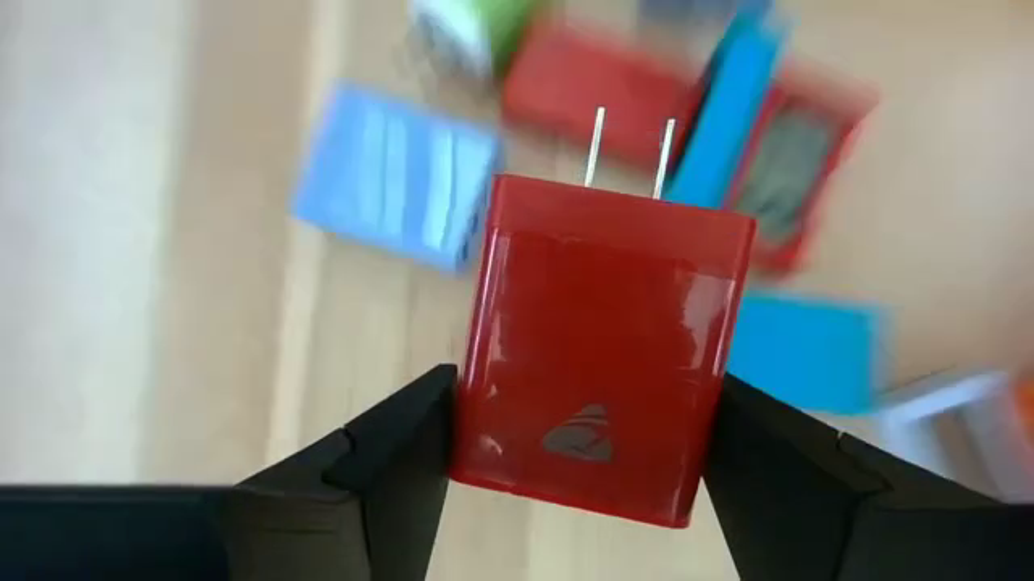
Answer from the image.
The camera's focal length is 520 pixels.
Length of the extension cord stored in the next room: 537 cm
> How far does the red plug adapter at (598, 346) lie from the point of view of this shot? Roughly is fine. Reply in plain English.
The distance from the camera to the red plug adapter at (598, 346) is 9 cm.
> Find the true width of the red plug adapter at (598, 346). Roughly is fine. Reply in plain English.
The real-world width of the red plug adapter at (598, 346) is close to 4 cm.
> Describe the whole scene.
A gripper with dark fingers holds a glossy red plug with two metal prongs above a light wooden surface. Behind it, several blurry items in blue, red and green lie scattered about.
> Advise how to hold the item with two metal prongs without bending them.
Grip its body, not the prongs.
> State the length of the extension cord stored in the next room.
The extension cord is 537 cm long.
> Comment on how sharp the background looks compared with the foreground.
The background is blurred, while the object held in the foreground is much sharper.
